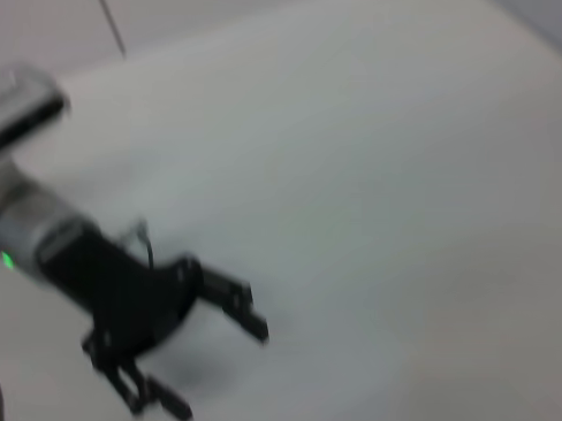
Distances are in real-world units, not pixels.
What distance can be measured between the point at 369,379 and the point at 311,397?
0.042 metres

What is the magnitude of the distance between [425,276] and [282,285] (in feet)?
0.366

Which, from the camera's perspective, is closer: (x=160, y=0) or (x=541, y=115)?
(x=541, y=115)

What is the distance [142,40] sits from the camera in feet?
2.802

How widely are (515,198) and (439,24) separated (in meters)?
0.290

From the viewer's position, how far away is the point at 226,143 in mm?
703

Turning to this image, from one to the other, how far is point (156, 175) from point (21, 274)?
0.155 metres

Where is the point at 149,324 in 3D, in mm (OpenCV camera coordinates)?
(-80, 70, 424)

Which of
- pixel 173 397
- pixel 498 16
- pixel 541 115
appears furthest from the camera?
pixel 498 16

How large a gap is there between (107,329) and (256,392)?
121 millimetres

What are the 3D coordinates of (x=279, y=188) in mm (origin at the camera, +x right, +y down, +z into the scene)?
(-2, -21, 638)

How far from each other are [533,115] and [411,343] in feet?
0.900

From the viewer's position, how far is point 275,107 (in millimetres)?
731

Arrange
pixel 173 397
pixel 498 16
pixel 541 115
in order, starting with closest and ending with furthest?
pixel 173 397, pixel 541 115, pixel 498 16

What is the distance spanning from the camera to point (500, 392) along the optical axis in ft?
1.491

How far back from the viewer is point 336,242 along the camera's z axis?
576mm

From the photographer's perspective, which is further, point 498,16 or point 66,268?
point 498,16

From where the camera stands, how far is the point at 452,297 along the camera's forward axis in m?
0.515

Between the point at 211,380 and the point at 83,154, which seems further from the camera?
the point at 83,154

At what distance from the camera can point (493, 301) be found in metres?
0.506

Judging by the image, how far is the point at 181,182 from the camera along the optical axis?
670 millimetres

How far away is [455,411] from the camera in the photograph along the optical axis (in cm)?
45.1

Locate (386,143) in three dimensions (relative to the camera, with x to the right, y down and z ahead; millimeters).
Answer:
(99, -63, 656)
